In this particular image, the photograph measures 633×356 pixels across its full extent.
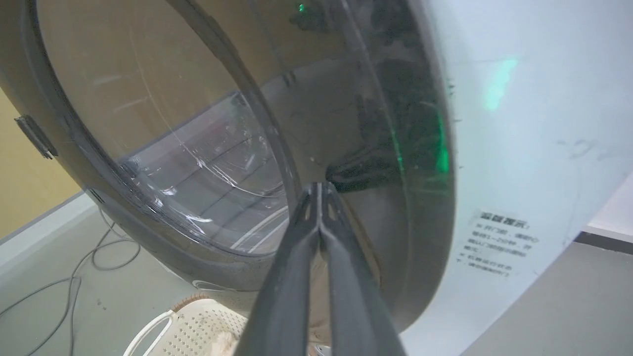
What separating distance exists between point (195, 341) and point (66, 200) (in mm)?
796

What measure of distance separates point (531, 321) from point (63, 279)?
124.1cm

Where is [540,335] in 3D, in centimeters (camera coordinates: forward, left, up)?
(47.6, -47.4, -33.6)

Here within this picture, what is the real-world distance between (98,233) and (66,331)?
0.339 meters

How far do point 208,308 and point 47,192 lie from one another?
31.65 inches

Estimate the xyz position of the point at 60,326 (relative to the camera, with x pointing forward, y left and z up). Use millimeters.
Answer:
(574, 653, -385)

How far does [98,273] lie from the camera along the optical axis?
688 mm

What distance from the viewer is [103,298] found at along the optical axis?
628 millimetres

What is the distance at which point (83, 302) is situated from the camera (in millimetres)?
621

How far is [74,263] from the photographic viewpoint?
0.724m

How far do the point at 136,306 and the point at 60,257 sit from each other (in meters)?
0.401

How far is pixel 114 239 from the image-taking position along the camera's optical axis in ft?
2.585

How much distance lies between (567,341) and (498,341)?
14.6 cm

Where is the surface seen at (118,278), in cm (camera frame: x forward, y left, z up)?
(67.2, 56.4, -29.3)

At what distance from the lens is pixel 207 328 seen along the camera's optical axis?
493 mm

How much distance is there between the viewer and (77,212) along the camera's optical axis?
884mm

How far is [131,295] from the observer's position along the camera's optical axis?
629 millimetres

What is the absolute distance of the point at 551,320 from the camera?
495 millimetres
